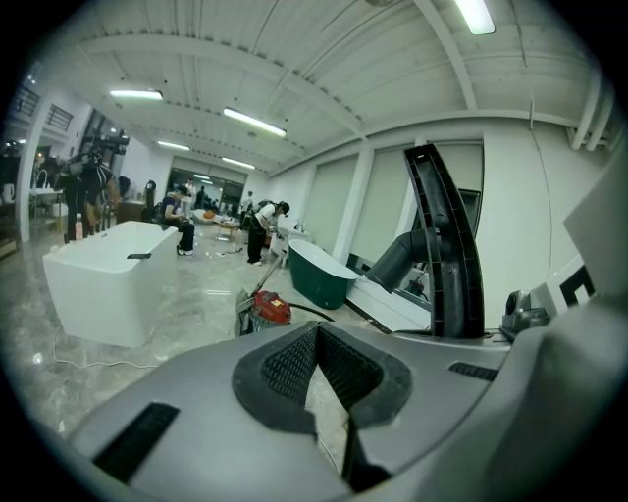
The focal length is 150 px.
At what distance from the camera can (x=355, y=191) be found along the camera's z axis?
7.598ft

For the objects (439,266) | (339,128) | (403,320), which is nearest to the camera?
(439,266)

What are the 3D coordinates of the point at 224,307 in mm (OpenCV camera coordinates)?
(-942, 600, 1315)

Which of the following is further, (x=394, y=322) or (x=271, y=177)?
(x=271, y=177)

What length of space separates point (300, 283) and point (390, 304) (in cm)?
122.2

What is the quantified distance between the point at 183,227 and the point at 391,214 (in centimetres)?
331.6

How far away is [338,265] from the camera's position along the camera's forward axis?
7.568 feet

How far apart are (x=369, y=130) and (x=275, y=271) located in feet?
9.61

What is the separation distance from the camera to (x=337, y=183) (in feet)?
9.66

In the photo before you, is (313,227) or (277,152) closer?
(313,227)

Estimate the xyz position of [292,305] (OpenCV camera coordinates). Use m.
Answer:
(-0.288, 0.696, 1.737)

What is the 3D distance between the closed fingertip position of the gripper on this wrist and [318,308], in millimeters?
1890

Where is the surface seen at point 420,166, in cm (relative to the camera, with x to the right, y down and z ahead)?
(11.5, -9.2, 13.2)

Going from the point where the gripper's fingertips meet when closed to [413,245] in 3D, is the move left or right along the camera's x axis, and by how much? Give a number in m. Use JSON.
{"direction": "right", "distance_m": 0.084}

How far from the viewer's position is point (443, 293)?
9.1cm

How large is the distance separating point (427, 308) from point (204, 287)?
2.70m

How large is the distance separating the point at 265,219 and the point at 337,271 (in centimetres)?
150.5

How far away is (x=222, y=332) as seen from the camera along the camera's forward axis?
1009 mm

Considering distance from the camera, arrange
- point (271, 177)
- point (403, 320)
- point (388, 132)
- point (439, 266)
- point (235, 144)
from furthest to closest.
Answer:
point (271, 177) → point (235, 144) → point (388, 132) → point (403, 320) → point (439, 266)

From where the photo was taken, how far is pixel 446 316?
85 mm

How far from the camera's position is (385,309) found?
165.6 centimetres

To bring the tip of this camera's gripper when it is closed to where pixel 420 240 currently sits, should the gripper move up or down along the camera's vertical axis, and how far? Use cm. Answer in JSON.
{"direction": "up", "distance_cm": 6.1}

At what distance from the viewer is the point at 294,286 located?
2.21 metres

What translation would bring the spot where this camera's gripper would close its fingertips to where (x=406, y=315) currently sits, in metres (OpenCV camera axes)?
(1.007, 0.696, 1.327)

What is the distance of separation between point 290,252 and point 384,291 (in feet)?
4.59

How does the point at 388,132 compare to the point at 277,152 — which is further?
the point at 277,152

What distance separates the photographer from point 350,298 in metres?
2.08
